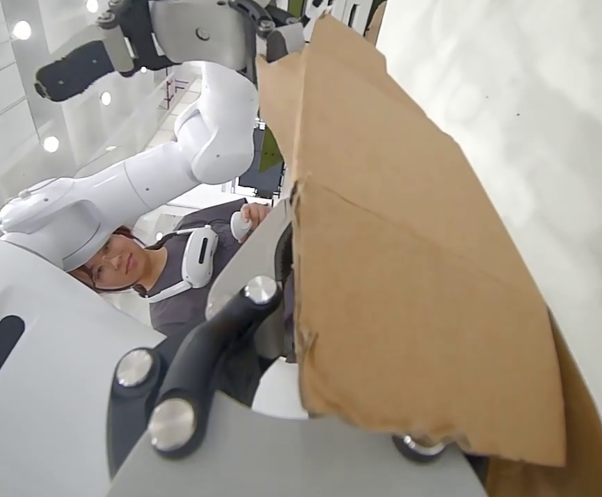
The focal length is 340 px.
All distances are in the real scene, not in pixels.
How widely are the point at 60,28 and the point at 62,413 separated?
5.88 m

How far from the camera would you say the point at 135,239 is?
0.89 metres

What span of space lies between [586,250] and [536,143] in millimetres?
75

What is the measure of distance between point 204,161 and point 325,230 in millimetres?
421

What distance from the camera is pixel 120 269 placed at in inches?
32.71

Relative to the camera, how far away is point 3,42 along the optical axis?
11.961ft

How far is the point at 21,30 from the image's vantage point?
12.157ft

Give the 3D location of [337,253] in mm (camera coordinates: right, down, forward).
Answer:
(7, 1, 67)

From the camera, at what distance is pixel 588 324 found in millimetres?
163

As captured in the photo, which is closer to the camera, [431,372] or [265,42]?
[431,372]

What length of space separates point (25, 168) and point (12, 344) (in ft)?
17.94

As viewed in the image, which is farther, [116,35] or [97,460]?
[97,460]

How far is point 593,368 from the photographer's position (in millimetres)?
160

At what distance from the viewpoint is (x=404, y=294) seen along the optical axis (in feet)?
0.23

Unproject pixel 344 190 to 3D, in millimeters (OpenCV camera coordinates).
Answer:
(9, -13, 73)

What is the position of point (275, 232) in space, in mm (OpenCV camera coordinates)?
(-9, -6, 106)

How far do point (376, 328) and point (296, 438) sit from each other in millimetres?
23

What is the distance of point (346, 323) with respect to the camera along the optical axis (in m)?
0.06

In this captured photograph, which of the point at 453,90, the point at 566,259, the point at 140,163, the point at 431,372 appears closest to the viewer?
the point at 431,372

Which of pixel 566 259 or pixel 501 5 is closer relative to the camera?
pixel 566 259

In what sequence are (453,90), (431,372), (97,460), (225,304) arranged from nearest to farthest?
(431,372)
(225,304)
(453,90)
(97,460)

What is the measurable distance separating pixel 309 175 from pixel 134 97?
7.33m

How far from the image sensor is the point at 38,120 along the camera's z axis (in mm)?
4342
